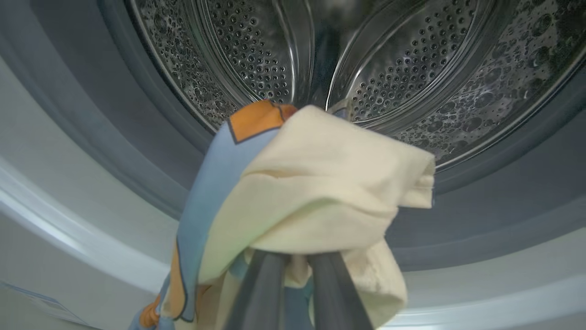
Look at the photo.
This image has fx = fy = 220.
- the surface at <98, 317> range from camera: 19.0 centimeters.
